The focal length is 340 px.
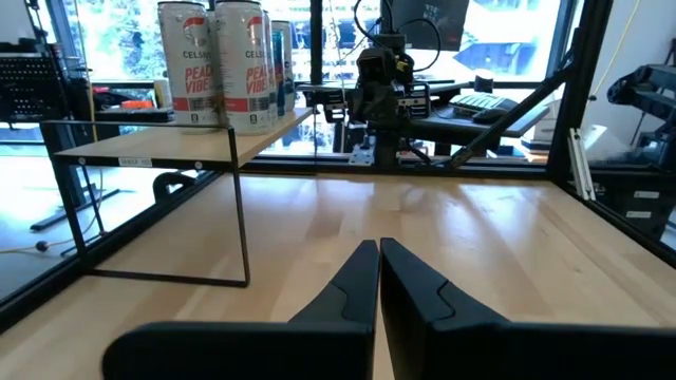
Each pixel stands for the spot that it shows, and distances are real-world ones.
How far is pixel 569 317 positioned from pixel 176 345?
1.316ft

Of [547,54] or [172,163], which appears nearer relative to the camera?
[172,163]

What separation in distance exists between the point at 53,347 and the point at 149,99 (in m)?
2.56

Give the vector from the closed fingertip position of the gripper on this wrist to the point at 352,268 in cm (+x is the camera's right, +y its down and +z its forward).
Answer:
(-0.7, -0.1, -2.7)

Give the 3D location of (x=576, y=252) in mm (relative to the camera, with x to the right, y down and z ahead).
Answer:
(312, 78, 450)

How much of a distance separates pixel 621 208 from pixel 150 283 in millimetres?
871

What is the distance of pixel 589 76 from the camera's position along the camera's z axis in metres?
0.64

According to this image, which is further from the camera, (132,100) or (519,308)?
(132,100)

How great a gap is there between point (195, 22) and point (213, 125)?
0.398ft

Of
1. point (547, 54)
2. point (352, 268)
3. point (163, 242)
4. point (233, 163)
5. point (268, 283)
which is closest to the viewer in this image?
point (352, 268)

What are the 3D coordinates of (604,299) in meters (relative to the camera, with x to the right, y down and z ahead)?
(0.282, 0.113, 0.362)

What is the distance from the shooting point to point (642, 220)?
711 millimetres

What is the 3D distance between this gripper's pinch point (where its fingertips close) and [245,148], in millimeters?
299

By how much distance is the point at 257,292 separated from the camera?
36.8 cm

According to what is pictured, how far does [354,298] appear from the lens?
66 millimetres

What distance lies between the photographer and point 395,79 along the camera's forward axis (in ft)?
1.91

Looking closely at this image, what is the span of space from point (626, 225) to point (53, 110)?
2.61 meters

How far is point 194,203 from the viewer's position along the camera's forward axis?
0.59m

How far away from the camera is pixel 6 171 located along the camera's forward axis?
2.70m

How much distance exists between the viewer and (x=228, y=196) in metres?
0.62

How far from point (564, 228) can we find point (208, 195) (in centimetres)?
59.4

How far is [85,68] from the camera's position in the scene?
6.605ft

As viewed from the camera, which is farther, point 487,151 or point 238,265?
point 487,151

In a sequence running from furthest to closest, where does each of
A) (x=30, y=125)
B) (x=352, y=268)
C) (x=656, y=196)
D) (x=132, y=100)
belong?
(x=132, y=100), (x=30, y=125), (x=656, y=196), (x=352, y=268)

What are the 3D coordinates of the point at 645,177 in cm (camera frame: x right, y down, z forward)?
(61.5, -3.2, 68.3)

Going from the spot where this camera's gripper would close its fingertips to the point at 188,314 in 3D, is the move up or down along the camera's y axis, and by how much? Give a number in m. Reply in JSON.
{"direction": "down", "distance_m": 0.100}

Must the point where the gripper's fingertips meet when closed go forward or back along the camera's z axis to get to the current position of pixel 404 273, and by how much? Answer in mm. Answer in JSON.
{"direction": "back", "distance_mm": 31}
